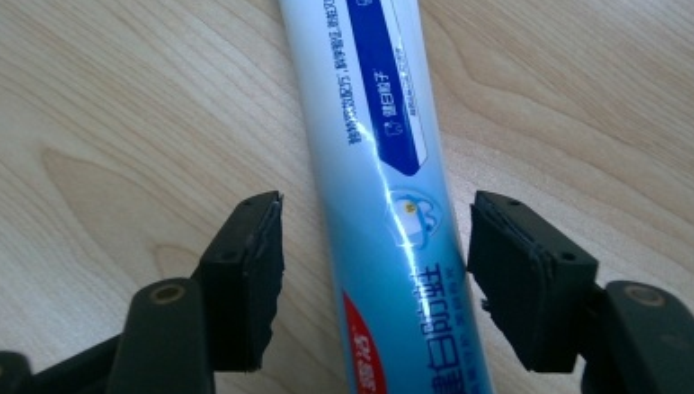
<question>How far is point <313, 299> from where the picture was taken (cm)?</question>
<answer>I'd say 12.9 cm.</answer>
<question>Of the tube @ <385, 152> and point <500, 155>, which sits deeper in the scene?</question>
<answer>Point <500, 155> lies farther out.</answer>
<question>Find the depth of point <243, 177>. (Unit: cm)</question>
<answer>Maybe 13.8 cm.</answer>
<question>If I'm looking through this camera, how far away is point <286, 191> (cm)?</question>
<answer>Around 13.7 cm.</answer>
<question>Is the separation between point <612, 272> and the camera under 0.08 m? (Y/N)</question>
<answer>N</answer>
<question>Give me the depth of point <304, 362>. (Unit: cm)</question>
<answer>Somewhere near 12.6 cm.</answer>
